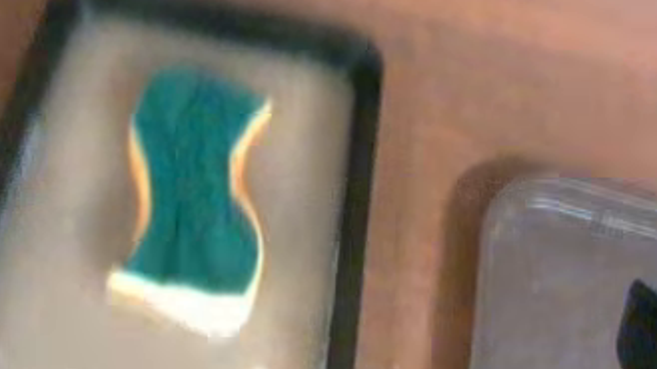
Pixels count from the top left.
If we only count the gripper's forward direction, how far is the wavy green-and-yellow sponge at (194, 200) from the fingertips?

about 19.3cm

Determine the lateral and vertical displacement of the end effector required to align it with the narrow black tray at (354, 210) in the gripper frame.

2.7cm right / 14.1cm down

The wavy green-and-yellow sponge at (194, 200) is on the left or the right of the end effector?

left

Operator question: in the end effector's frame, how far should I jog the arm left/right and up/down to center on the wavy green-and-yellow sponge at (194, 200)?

5.4cm left / 11.7cm down

